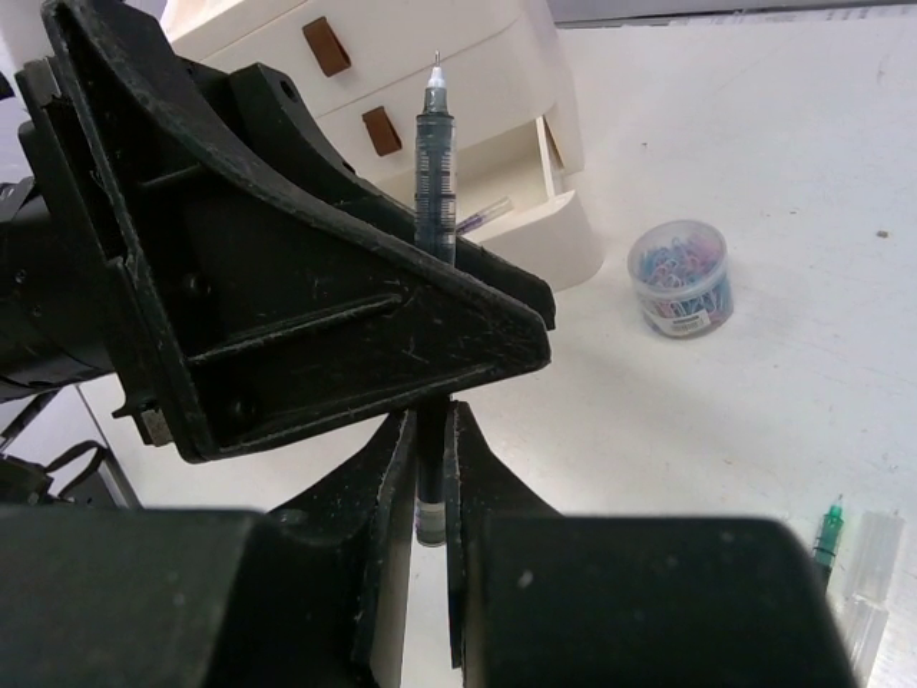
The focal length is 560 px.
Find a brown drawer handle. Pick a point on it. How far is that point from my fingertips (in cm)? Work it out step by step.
Where the fingertips would meet: pixel (435, 415), depth ~ 14.9 cm
Brown drawer handle: pixel (380, 128), depth ~ 45.9 cm
Forward = object depth - fingertip depth = 45.9 - 14.9 = 31.0 cm
Right of the fingertips ~ -5.8 cm
Down from the fingertips ~ -20.0 cm
Straight-line distance = sqrt(forward**2 + right**2 + down**2) = sqrt(31.0**2 + (-5.8)**2 + (-20.0)**2) = 37.3 cm
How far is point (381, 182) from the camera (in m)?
0.510
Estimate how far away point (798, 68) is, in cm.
46.2
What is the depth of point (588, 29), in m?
0.645
